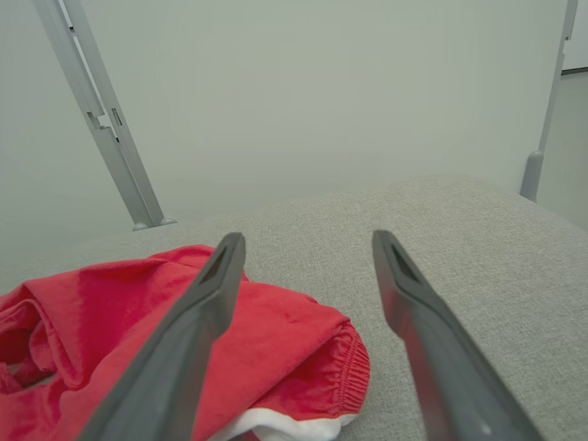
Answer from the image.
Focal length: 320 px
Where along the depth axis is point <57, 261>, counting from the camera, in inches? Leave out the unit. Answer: 16
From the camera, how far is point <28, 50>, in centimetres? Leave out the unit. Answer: 58
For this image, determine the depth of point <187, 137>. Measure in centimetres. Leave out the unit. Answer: 69
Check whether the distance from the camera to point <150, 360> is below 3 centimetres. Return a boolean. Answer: false
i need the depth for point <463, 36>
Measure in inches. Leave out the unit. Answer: 26
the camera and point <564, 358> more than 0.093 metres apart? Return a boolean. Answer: true
